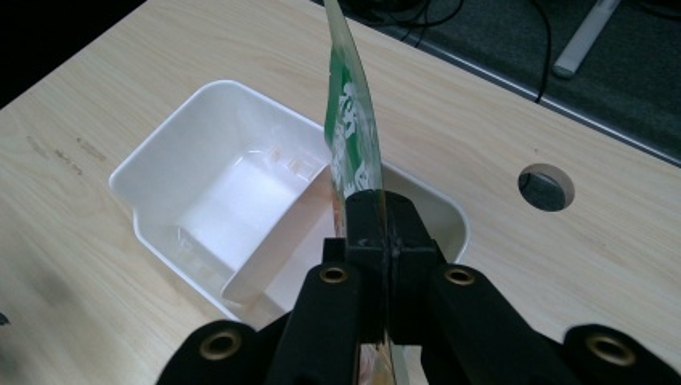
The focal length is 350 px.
(1) i need the depth for point 180,45
Solution: 43.3 centimetres
(2) Length of the straight line joining point 289,113 and point 445,342?
Solution: 22.8 centimetres
(3) Straight-line distance, point 180,45 to point 281,109?
Solution: 25.8 centimetres
(4) distance from camera to point 50,235?
Solution: 33.7 centimetres
(5) What's the camera's distance to point 100,113?
Solution: 39.7 centimetres
